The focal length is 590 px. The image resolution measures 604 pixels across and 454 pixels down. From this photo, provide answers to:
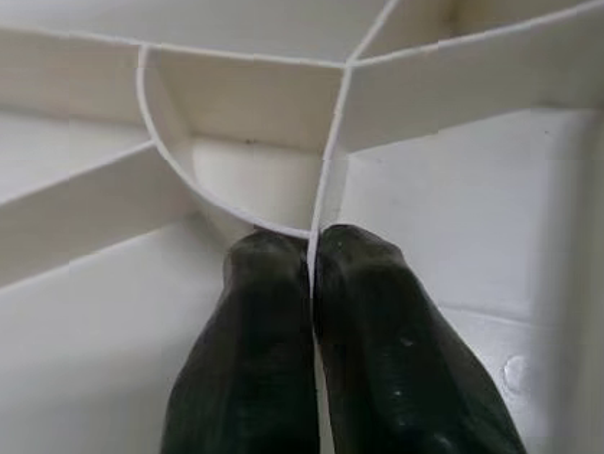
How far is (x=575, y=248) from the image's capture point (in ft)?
0.37

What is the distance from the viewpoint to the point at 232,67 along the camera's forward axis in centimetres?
11.0

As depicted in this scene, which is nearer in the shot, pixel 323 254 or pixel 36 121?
pixel 323 254

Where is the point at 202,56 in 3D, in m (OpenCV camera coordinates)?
(-0.019, -0.032, 0.111)

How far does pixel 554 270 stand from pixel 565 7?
46 millimetres

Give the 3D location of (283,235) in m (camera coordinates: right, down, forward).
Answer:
(-0.003, 0.001, 0.093)

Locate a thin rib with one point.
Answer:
(329, 172)

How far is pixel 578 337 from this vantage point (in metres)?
0.10

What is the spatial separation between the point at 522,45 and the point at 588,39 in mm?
11

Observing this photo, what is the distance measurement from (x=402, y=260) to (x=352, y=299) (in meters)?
0.01

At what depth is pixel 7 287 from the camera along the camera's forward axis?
5.49 inches

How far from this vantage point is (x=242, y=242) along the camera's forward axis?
0.288 feet

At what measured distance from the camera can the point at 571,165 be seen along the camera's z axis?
4.82 inches

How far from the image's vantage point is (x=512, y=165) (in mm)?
123

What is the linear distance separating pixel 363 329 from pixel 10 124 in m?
0.12

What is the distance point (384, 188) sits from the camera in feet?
0.40
